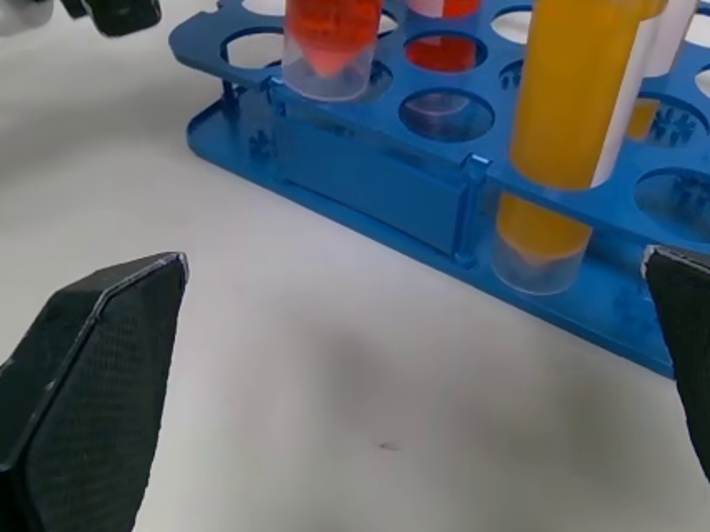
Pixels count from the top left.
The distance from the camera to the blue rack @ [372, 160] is 204 mm.
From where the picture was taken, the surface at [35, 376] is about 64 mm away.
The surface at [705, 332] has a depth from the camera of 86 mm.
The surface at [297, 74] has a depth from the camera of 200 mm.
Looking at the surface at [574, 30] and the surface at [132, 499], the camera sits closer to the surface at [132, 499].
